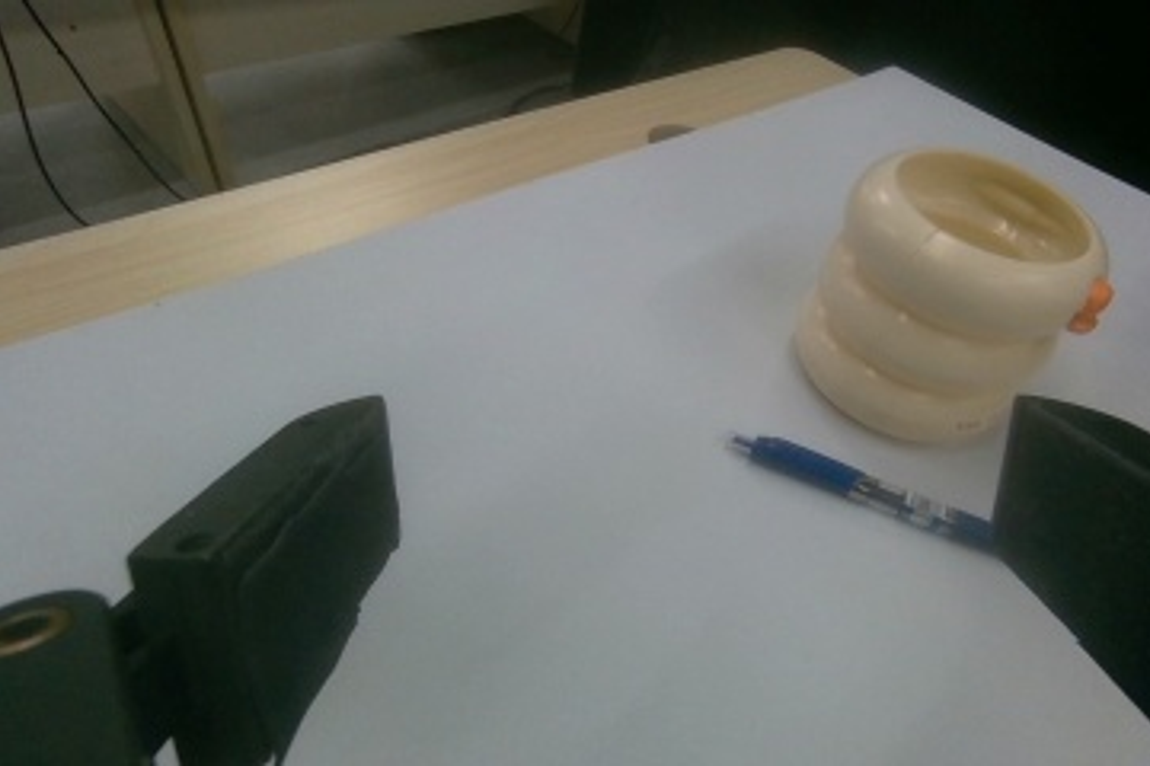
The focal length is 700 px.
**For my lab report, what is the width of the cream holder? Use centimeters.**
9.4

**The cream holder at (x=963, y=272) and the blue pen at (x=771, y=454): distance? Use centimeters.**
10.0

